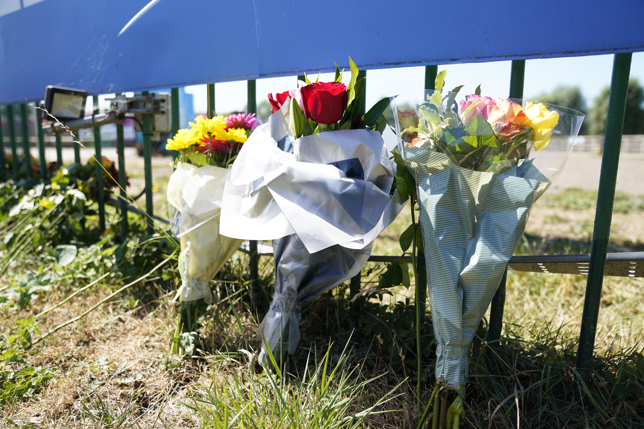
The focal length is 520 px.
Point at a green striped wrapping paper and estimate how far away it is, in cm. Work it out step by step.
Location: (466, 245)
Opposite edges: (451, 386), (474, 172)
Size in pixels = sqrt((474 - 451)**2 + (386 - 172)**2) = 215 px
Physical size ~ 32.0 cm
Distance = focal length * physical size / size in pixels = 520 * 32.0 / 215 = 77.4 cm
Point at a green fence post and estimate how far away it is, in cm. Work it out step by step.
Location: (603, 212)
Opposite edges: (583, 379), (624, 55)
Size in pixels = sqrt((624 - 583)**2 + (379 - 55)**2) = 327 px
Physical size ~ 57.1 cm
Distance = focal length * physical size / size in pixels = 520 * 57.1 / 327 = 90.8 cm
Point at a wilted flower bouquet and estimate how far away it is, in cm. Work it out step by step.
Location: (311, 195)
Opposite edges: (277, 357), (350, 58)
Size in pixels = sqrt((350 - 277)**2 + (357 - 58)**2) = 308 px
Physical size ~ 53.2 cm
Distance = focal length * physical size / size in pixels = 520 * 53.2 / 308 = 89.8 cm
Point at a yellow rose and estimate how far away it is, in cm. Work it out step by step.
Location: (541, 123)
Opposite edges: (537, 104), (545, 146)
Size in pixels = sqrt((545 - 537)**2 + (146 - 104)**2) = 43 px
Physical size ~ 6.3 cm
Distance = focal length * physical size / size in pixels = 520 * 6.3 / 43 = 76.2 cm
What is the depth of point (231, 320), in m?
1.256
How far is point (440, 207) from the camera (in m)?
0.782
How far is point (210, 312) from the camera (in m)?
1.278
